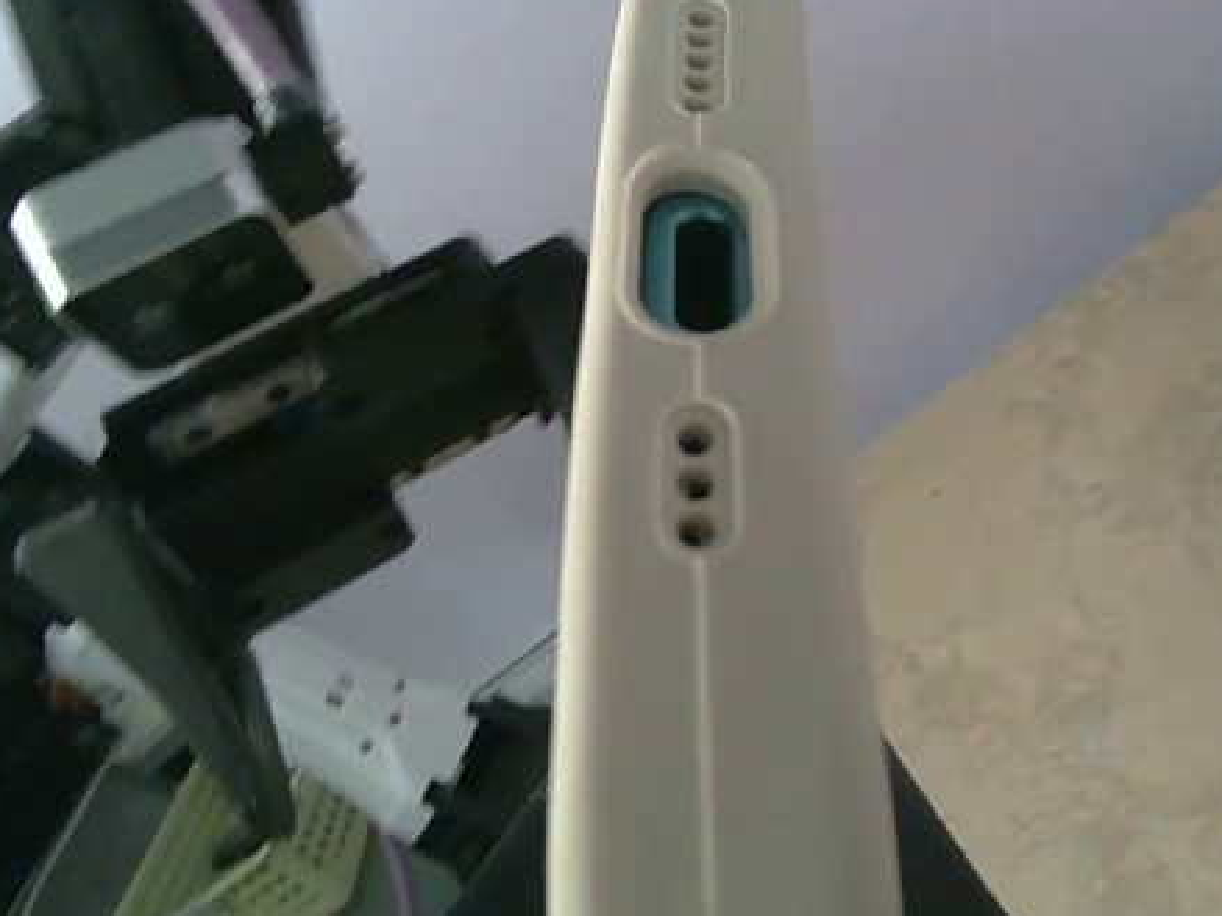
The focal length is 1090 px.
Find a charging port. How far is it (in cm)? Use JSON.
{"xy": [697, 235], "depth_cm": 8.3}
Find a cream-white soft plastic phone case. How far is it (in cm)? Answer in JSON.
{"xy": [727, 903], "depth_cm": 5.1}
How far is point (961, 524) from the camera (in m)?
0.650
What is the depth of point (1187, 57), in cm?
72.1
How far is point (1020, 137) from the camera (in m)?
0.739
